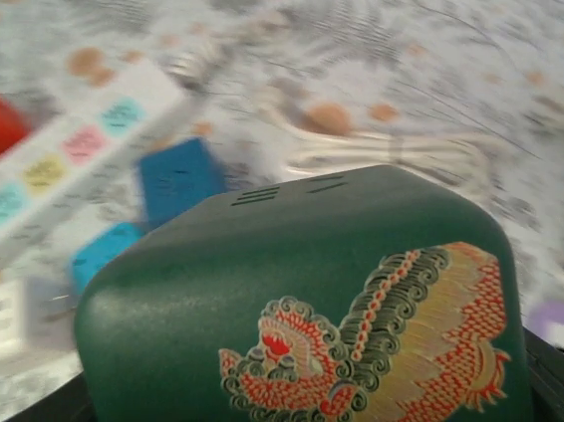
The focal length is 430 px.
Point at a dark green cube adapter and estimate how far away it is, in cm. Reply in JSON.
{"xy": [310, 303], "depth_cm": 5.1}
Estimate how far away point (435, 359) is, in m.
0.052
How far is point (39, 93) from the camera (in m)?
0.466
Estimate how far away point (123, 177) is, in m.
0.406
